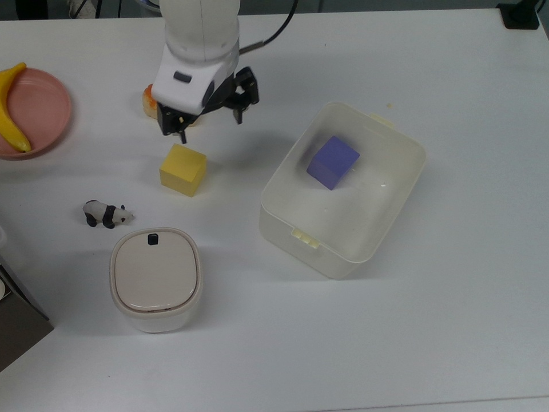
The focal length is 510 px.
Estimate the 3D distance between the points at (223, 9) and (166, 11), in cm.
6.1
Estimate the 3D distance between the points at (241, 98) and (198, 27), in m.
0.23
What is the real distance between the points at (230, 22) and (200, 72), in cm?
6.9
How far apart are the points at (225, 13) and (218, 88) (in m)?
0.13
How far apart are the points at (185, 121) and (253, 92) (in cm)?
10.5
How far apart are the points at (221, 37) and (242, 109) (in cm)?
20.6
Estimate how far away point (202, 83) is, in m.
0.58
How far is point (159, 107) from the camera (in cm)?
70.7
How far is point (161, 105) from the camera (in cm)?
69.5
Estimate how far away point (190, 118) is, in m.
0.72
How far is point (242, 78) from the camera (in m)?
0.71
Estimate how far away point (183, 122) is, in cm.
72.9
